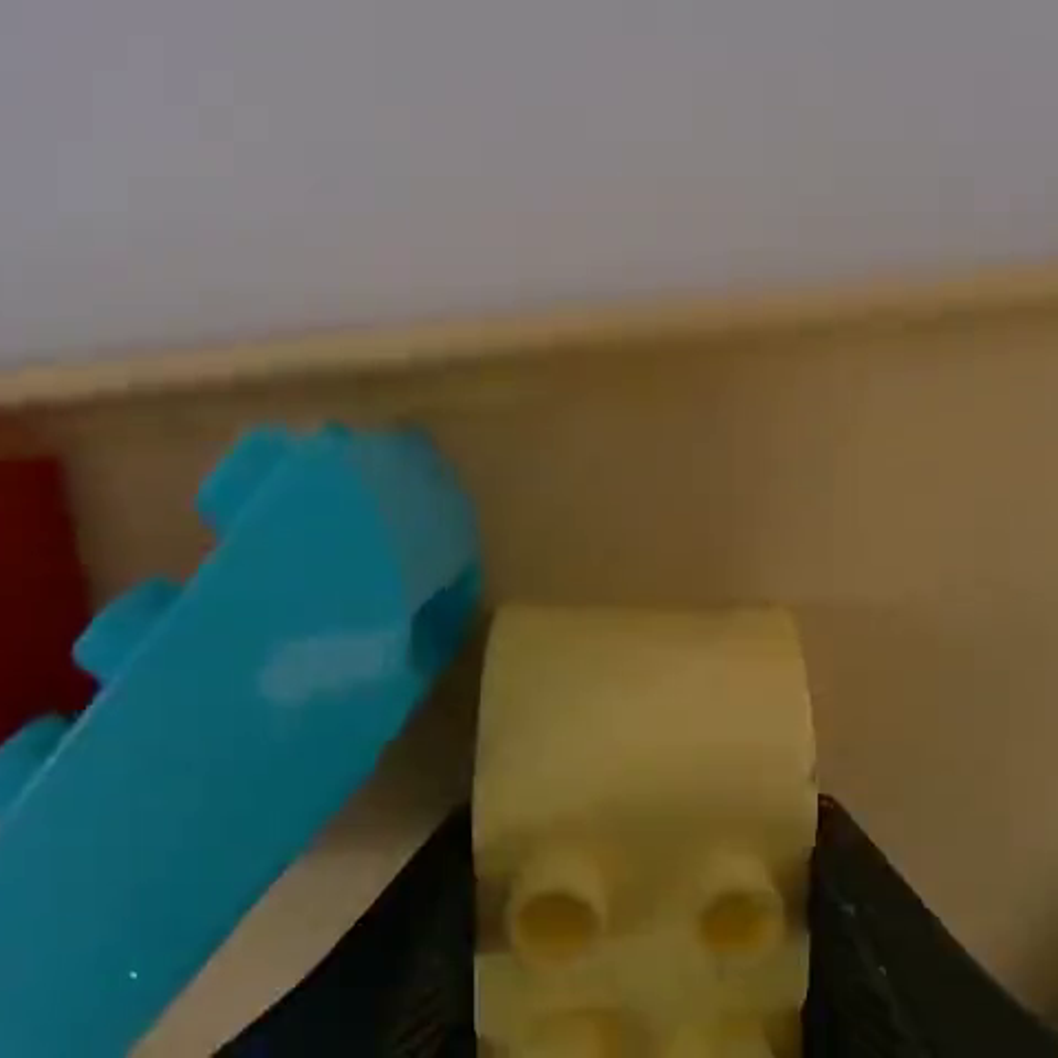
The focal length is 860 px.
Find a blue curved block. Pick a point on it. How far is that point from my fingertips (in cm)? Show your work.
Where the fingertips would meet: at (644, 849), depth ≈ 9.5 cm
Blue curved block: at (261, 682), depth ≈ 6.5 cm
Ahead = object depth − fingertip depth = 6.5 − 9.5 = -3.0 cm
Right of the fingertips ≈ -2.9 cm
Down from the fingertips ≈ -2.3 cm
Distance = √(ahead² + right² + down²) = √((-3.0)² + (-2.9)² + (-2.3)²) = 4.8 cm
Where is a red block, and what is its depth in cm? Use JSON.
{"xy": [1, 596], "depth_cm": 8.1}
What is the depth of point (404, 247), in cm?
9.4
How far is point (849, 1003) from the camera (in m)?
0.07
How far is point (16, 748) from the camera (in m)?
0.07
